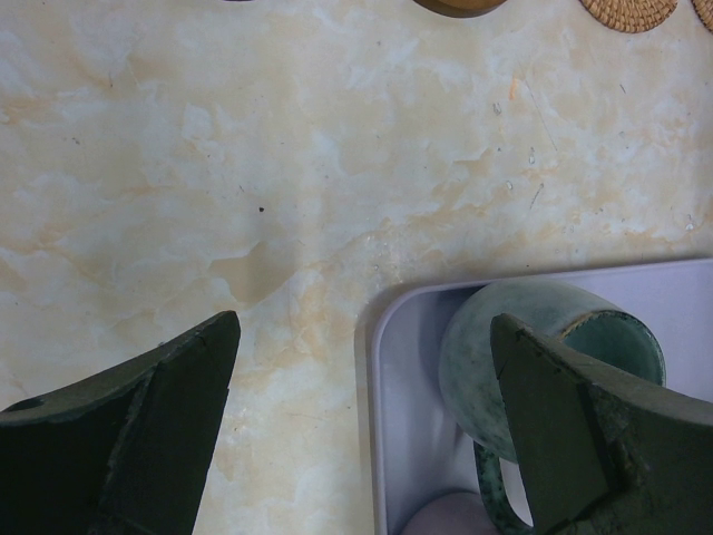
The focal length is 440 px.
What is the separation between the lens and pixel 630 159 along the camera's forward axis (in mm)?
304

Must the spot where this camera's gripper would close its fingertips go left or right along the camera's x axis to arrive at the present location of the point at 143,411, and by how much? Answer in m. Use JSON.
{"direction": "left", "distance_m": 0.045}

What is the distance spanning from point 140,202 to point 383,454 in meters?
0.19

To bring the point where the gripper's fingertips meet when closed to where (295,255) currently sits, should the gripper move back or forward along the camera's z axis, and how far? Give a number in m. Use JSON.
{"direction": "forward", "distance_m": 0.083}

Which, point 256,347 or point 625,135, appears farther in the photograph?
point 625,135

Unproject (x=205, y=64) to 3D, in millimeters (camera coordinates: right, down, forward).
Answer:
(-77, -100, 211)

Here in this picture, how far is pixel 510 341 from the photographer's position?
12.9 cm

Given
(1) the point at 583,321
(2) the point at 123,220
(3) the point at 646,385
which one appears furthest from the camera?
(2) the point at 123,220

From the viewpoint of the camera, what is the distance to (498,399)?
0.630ft

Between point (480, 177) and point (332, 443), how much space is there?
0.18 metres

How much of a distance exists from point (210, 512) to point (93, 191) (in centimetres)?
17.2

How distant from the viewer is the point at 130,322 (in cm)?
20.9

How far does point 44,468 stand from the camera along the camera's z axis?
0.201 ft

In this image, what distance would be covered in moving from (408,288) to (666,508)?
7.59 inches

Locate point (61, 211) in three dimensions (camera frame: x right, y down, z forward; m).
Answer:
(-0.137, -0.026, 0.196)

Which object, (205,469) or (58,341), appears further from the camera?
(58,341)

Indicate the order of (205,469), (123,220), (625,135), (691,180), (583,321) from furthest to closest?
(691,180), (625,135), (123,220), (583,321), (205,469)

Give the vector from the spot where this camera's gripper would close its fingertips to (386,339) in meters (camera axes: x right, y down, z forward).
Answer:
(0.013, 0.022, 0.101)

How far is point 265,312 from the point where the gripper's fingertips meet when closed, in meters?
0.10

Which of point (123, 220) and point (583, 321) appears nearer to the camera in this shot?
point (583, 321)

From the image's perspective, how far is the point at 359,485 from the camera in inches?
10.00

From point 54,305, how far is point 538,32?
1.023ft

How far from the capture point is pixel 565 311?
0.19m

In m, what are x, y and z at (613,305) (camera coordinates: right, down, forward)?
(0.115, 0.017, 0.197)

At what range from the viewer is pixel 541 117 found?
0.28 m

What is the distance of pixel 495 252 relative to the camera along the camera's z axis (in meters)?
0.27

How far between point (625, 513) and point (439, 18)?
256mm
